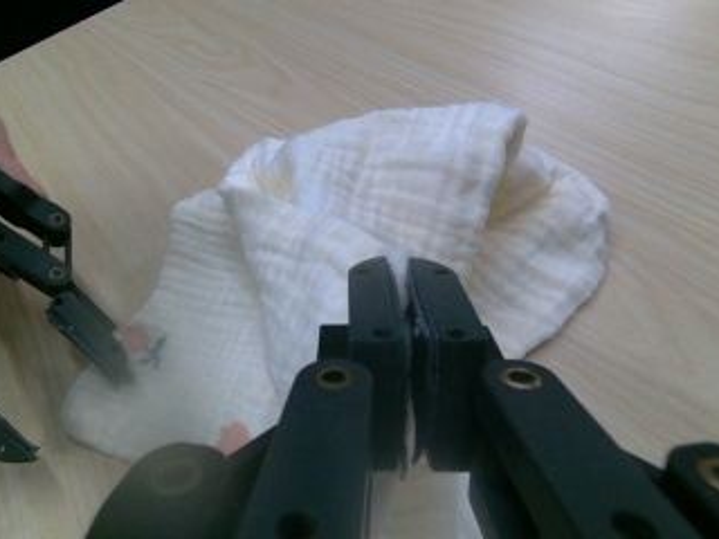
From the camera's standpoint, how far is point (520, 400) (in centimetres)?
6.5

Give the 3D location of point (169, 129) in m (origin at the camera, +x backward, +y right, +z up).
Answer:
(-0.315, -0.123, 0.091)

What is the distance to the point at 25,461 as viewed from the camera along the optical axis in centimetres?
15.9

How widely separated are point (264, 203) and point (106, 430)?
4.20 inches

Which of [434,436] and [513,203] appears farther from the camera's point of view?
[513,203]

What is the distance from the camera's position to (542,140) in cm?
24.1

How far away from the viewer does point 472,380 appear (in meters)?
0.07

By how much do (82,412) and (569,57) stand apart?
305 mm

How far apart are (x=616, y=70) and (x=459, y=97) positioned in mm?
84

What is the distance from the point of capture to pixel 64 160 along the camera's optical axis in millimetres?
317

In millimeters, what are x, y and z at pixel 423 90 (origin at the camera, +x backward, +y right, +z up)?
(-285, 37, 105)

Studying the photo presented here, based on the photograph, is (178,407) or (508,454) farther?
(178,407)

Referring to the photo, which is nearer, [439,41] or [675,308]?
[675,308]

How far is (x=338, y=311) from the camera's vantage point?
14.4 centimetres

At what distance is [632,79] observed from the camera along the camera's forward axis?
257 millimetres

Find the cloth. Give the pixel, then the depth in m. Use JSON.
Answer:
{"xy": [407, 169], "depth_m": 0.167}

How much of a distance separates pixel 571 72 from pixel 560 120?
0.04 meters

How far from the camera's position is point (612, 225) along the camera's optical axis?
20.2 cm
